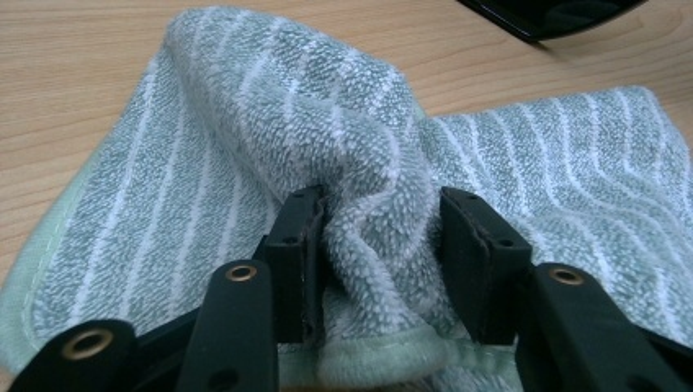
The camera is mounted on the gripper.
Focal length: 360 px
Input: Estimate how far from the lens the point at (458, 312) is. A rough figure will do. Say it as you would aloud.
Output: Eight centimetres
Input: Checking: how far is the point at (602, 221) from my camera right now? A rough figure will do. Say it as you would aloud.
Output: Ten centimetres
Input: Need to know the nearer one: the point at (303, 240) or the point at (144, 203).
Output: The point at (303, 240)
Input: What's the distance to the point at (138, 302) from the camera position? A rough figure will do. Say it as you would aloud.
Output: Nine centimetres
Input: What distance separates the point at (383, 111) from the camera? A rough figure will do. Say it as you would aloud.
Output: Ten centimetres
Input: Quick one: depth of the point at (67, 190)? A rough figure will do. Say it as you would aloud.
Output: Twelve centimetres
